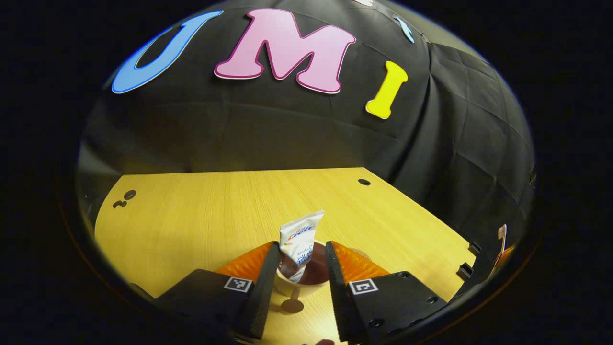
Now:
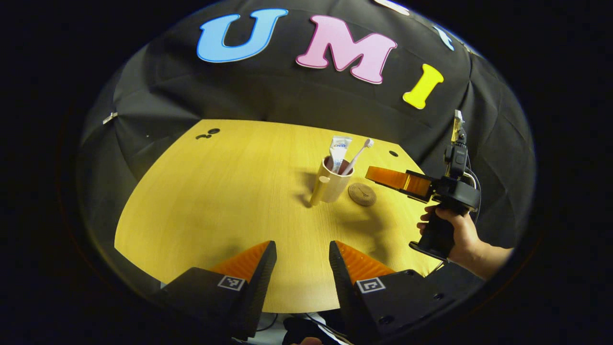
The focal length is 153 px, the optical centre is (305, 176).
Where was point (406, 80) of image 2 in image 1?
[368, 85]
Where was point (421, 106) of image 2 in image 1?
[386, 115]
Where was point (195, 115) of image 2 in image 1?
[114, 170]
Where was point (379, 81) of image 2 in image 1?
[336, 90]
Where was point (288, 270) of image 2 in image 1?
out of view
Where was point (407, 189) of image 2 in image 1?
moved
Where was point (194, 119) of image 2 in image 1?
[115, 175]
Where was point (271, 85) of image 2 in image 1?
[186, 117]
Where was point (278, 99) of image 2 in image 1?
[198, 137]
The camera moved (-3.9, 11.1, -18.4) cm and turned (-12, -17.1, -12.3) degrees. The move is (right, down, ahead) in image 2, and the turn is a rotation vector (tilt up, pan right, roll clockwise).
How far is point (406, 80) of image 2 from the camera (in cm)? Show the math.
Match in image 1: (368, 85)
Lens distortion: too large to triangulate
Depth by eye ~ 43.0 cm
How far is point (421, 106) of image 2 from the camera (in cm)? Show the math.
Match in image 1: (386, 115)
Lens distortion: too large to triangulate
Depth by eye ~ 52.1 cm
